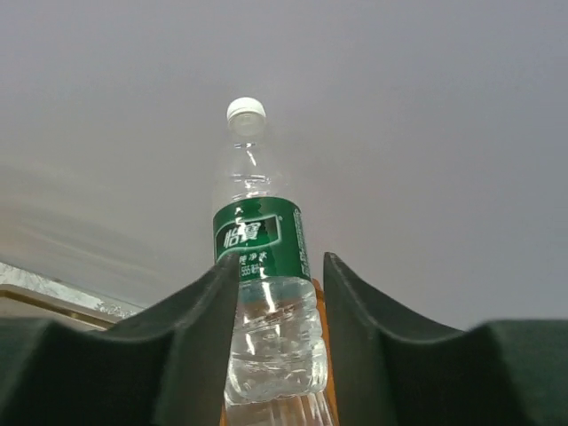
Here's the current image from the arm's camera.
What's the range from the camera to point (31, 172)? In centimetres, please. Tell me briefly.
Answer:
From where the picture was taken, point (31, 172) is about 46.3 centimetres away.
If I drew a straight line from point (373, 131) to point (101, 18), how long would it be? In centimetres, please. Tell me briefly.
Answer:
The 3D distance between point (373, 131) and point (101, 18) comes to 25.9 centimetres.
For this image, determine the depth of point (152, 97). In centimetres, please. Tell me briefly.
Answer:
From the lens, point (152, 97) is about 33.8 centimetres away.
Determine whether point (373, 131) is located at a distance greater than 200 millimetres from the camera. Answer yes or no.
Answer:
yes
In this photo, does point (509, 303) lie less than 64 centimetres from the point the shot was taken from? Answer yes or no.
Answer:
yes
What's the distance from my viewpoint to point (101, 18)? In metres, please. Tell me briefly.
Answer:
Point (101, 18) appears at a camera distance of 0.305 metres.
